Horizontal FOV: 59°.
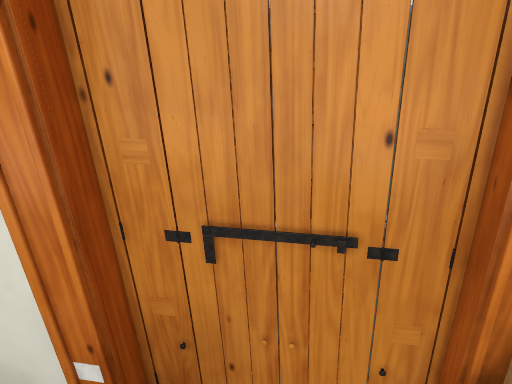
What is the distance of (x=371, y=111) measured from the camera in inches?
45.56

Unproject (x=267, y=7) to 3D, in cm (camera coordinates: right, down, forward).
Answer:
(2.7, -43.9, 108.2)

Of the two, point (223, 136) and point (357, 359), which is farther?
point (357, 359)

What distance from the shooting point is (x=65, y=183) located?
1261 mm

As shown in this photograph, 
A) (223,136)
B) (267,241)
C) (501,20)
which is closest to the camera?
(501,20)

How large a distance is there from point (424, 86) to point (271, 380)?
4.065ft

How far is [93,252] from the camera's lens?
143.6 cm

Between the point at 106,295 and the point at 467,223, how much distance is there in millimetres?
1152

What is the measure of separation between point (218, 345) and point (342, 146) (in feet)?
3.093

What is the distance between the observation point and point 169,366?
6.066 feet

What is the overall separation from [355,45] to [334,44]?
0.050 meters

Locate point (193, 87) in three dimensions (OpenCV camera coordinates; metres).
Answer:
(-0.168, -0.280, 1.221)

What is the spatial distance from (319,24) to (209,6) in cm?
27.1

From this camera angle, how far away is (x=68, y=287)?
142.2 cm

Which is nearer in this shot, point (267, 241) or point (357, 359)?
point (267, 241)

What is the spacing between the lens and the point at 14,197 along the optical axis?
1276 millimetres

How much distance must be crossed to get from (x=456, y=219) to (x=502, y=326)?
0.295 metres

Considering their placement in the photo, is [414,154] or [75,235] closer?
[414,154]

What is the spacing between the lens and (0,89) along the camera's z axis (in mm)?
1107

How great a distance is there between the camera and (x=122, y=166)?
1397mm

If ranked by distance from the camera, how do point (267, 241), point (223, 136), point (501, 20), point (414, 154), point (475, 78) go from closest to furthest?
point (501, 20), point (475, 78), point (414, 154), point (223, 136), point (267, 241)

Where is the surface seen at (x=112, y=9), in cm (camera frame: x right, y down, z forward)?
(-36.5, -46.5, 115.9)

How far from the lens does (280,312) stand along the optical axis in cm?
157.4
